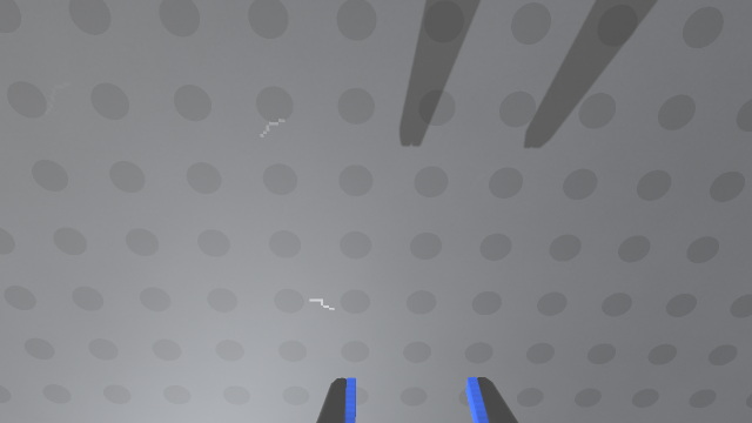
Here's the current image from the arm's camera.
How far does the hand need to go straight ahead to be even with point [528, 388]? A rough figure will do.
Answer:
Roughly 36 mm.
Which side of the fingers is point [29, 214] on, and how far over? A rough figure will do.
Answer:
Best guess: 96 mm to the left.
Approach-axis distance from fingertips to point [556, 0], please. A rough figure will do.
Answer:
About 33 mm along the axis.
